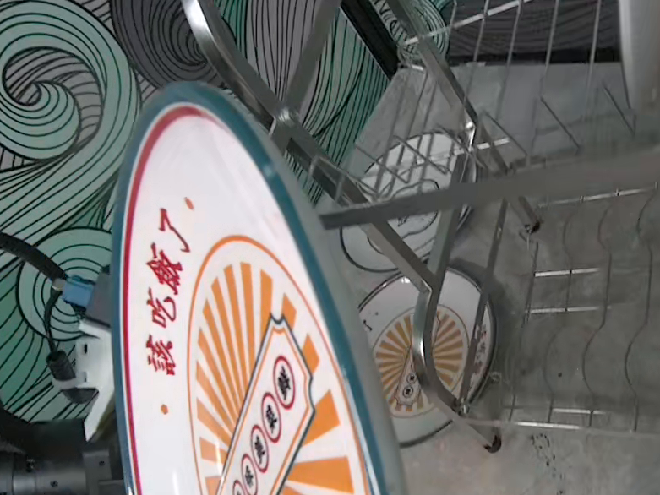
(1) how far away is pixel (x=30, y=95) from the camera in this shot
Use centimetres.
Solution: I'd estimate 69.6 cm.
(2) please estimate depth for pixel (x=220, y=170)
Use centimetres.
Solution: Approximately 14.4 cm.
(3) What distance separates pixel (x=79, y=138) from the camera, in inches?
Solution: I'd say 28.7 in.
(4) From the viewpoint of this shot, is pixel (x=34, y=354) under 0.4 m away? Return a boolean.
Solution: False
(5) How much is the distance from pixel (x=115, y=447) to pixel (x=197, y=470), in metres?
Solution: Best guess: 0.143 m.
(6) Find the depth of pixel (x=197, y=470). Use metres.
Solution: Somewhere near 0.195 m.
